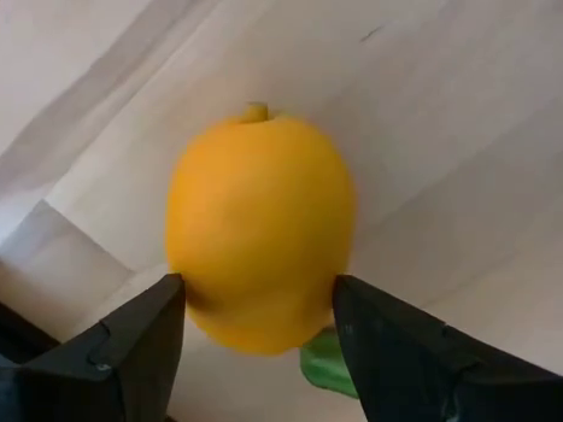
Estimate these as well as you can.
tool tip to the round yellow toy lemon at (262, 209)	24 millimeters.
